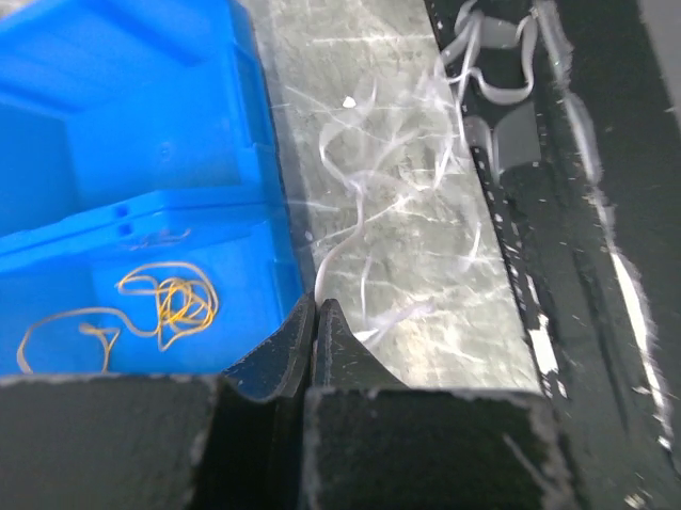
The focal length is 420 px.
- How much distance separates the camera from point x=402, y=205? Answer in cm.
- Roughly 30.8 cm
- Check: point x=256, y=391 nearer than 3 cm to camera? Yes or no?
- No
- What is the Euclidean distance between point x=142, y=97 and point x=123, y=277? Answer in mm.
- Roughly 165 mm
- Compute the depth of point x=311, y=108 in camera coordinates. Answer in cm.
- Roughly 32.6 cm
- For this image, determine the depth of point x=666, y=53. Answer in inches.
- Roughly 9.9 in
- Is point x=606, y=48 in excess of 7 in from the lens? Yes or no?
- Yes
